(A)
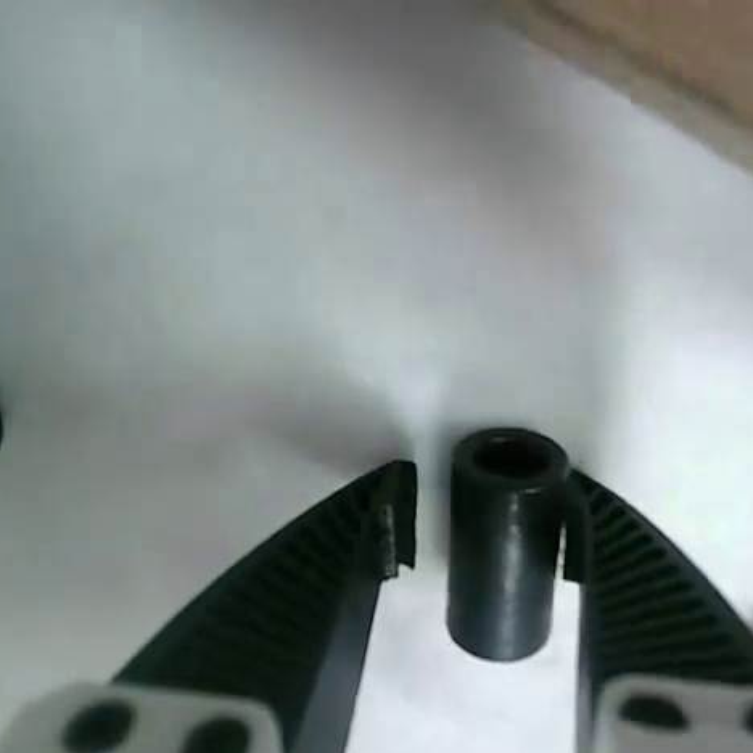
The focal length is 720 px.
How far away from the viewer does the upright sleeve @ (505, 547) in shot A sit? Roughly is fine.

107 mm

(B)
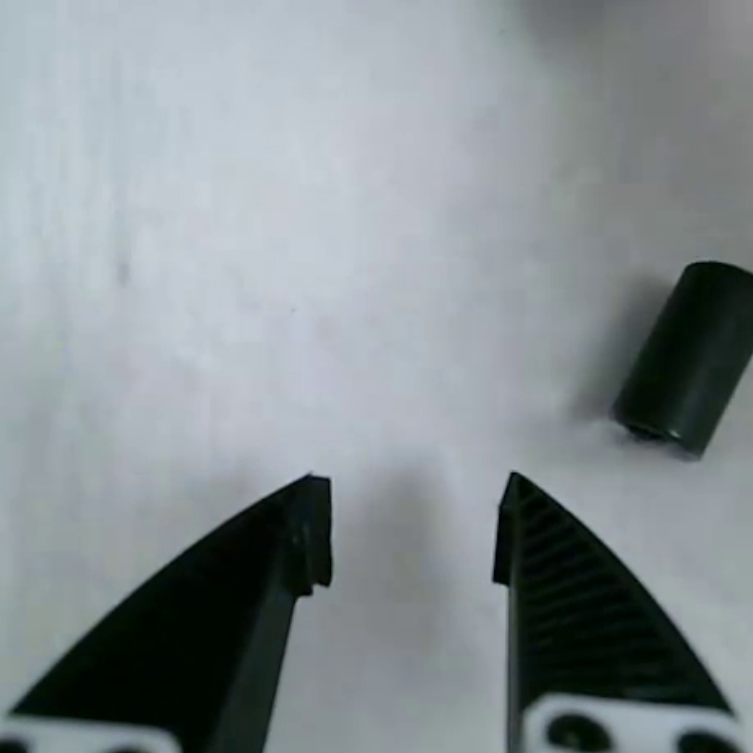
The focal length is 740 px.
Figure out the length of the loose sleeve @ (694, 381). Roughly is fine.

35 mm

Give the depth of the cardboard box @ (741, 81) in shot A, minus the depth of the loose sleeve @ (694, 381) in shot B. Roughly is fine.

-51 mm

